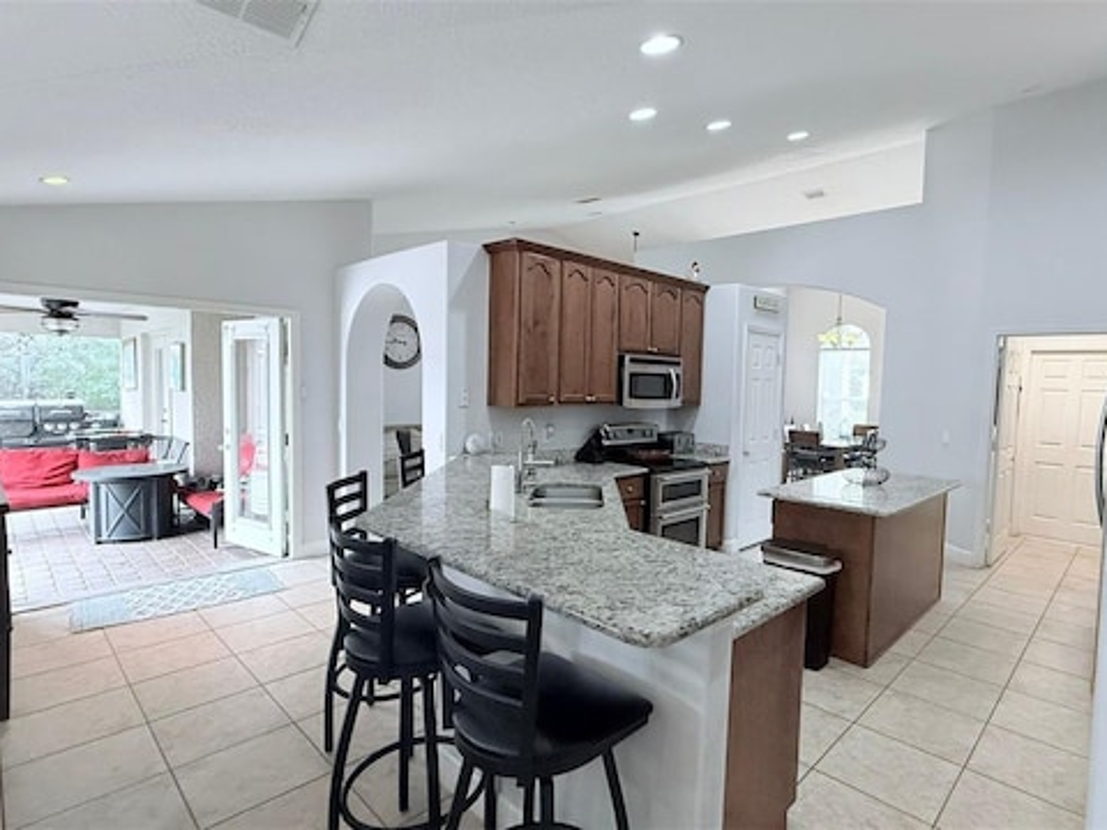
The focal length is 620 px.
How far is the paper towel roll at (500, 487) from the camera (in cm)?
238.8
